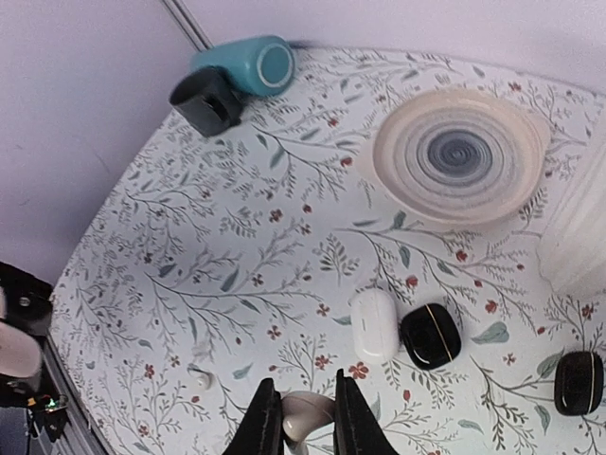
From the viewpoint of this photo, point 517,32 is 300 mm away.
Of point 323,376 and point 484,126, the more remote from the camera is point 484,126.
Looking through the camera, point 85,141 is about 545 mm away.
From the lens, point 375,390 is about 249 mm away.
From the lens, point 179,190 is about 474 mm away.
